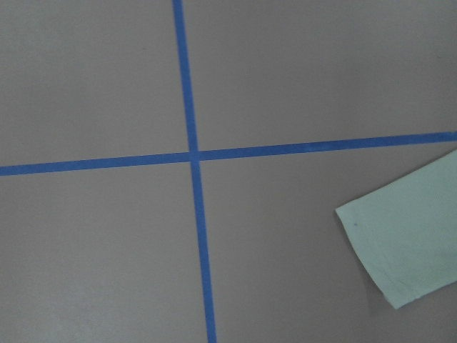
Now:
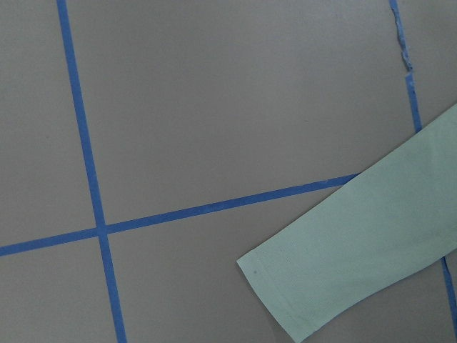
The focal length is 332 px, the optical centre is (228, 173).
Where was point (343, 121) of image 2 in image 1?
out of view
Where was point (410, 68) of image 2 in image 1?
out of view
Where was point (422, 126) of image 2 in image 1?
out of view
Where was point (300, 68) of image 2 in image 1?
out of view
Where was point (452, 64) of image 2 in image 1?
out of view
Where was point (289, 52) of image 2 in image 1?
out of view
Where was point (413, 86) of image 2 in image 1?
out of view
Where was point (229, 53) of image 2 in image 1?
out of view
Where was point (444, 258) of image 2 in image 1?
out of view
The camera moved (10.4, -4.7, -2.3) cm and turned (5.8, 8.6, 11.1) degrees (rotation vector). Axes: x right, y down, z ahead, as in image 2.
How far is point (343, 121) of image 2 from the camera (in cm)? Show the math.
In image 1: out of view, so can't triangulate
Depth by eye: about 40.7 cm
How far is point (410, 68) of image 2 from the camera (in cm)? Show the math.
In image 1: out of view, so can't triangulate
Depth by eye: about 42.0 cm
